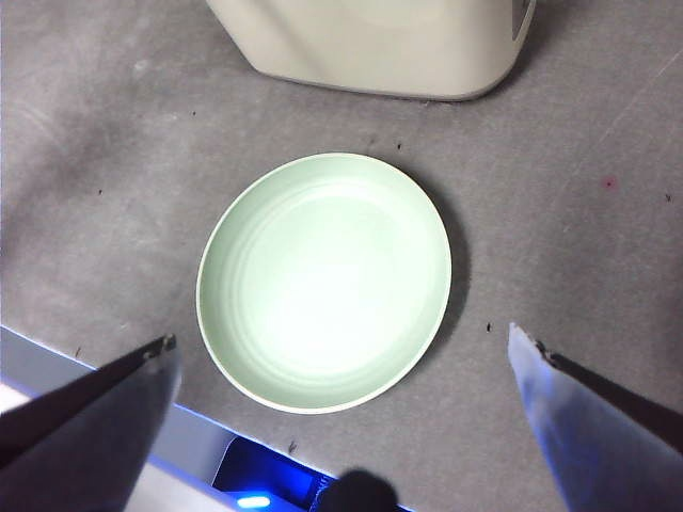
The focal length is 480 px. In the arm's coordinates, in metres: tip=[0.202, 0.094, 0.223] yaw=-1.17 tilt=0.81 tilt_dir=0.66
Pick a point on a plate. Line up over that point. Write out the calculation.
Plate: pixel (323, 282)
Going straight down, the gripper lands at: (430, 415)
Offset right in the picture ≈ -0.075 m
Offset up in the picture ≈ 0.099 m
Picture right, in the arm's axes = (cos(yaw), sin(yaw)) = (cos(-1.17), sin(-1.17)) = (0.390, -0.921)
Picture up, in the arm's axes = (-sin(yaw), cos(yaw)) = (0.921, 0.390)
Move = offset right * picture right + offset up * picture up = -0.075 * (0.390, -0.921) + 0.099 * (0.921, 0.390) = (0.062, 0.108) m
New position = tip + move = (0.202, 0.094) + (0.062, 0.108) = (0.264, 0.202) m
Length of the move = sqrt(0.062^2 + 0.108^2) = 0.125 m
Already lined up (within 0.02 m)? 0.125 >= 0.02, so no
